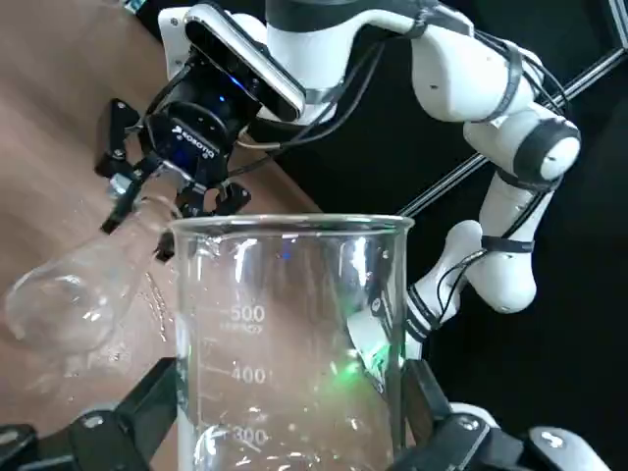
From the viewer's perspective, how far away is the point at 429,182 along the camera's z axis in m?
1.497

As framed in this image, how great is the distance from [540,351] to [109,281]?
88.8 cm

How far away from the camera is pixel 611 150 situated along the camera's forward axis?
3.465 ft

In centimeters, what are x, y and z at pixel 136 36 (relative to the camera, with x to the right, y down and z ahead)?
(-50.3, -57.5, 106.2)

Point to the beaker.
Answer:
(285, 324)

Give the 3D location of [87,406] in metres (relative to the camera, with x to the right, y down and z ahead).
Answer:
(-0.194, 0.141, 0.321)

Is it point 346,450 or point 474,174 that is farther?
point 474,174

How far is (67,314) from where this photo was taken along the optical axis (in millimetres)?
360

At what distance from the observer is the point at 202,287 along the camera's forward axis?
119 millimetres

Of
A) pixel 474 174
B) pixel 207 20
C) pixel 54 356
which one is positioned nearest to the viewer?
pixel 207 20

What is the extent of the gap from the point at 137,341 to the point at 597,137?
1.312m

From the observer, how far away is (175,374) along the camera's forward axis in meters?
0.132

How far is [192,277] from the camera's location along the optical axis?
0.120 m

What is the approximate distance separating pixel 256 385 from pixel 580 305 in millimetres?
982

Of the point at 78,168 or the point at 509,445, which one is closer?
the point at 509,445

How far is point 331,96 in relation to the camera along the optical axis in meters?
0.361

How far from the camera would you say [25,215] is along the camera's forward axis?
39.3 centimetres

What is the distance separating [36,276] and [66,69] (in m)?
0.465
